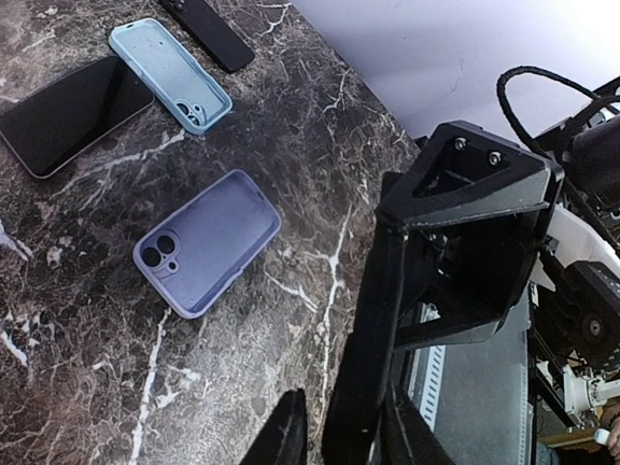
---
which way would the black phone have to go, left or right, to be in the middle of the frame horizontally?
Right.

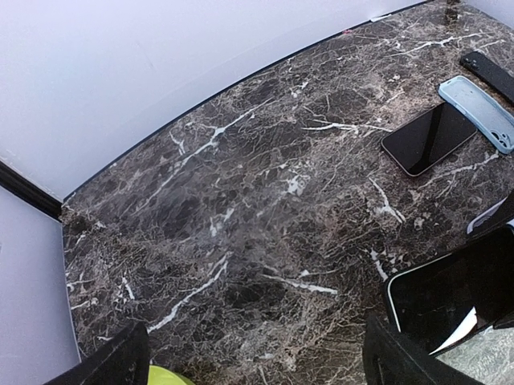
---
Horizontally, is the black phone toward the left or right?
Right.

